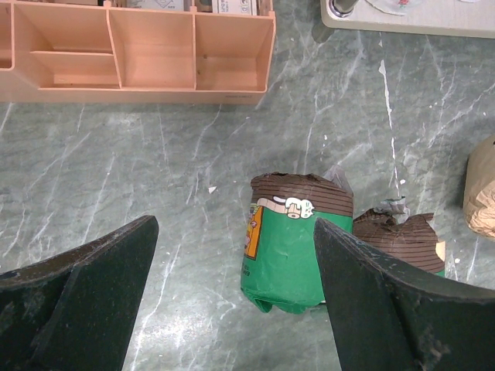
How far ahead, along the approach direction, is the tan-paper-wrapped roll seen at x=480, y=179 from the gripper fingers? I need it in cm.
15.4
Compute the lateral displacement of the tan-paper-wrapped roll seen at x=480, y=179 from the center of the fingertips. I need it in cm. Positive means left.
-26.9
